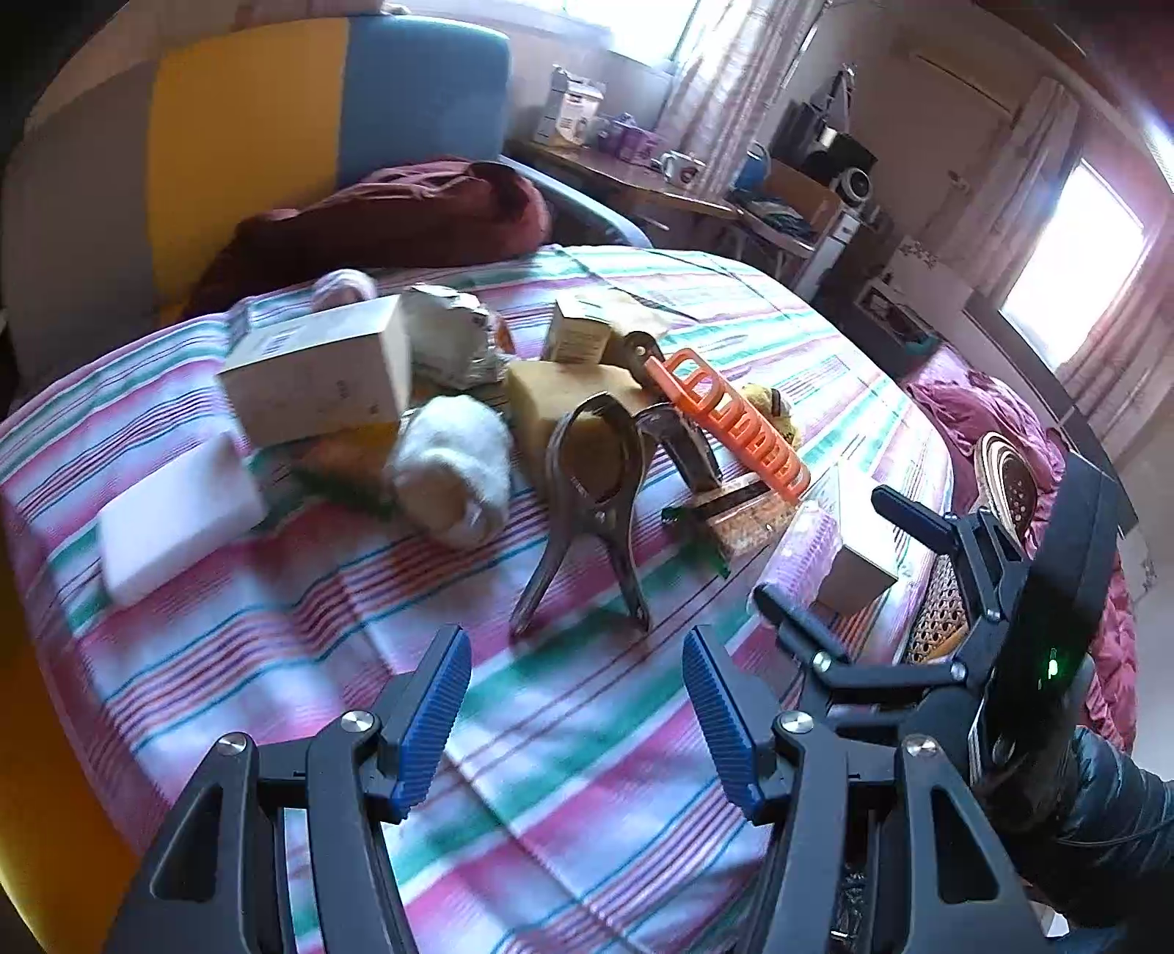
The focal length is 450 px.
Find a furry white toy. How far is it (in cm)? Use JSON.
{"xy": [450, 459], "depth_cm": 18.9}
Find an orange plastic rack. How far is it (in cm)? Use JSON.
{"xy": [703, 392], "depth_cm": 22.3}
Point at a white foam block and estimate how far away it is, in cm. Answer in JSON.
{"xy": [202, 498], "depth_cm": 15.9}
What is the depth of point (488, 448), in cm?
20.6
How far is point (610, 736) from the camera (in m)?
0.179
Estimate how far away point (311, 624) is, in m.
0.171
